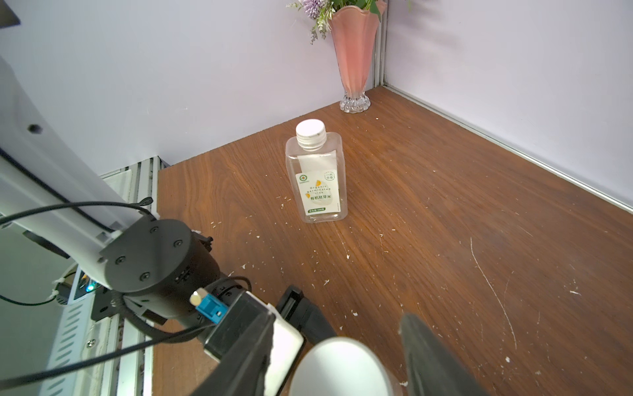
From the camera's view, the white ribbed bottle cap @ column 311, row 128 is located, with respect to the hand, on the left.
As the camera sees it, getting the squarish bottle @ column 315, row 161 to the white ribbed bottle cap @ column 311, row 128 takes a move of 0.6 cm to the left, 4.1 cm up and 0.3 cm back.
